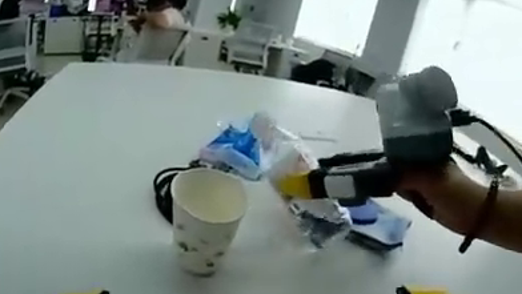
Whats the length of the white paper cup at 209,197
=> 3.9 inches.
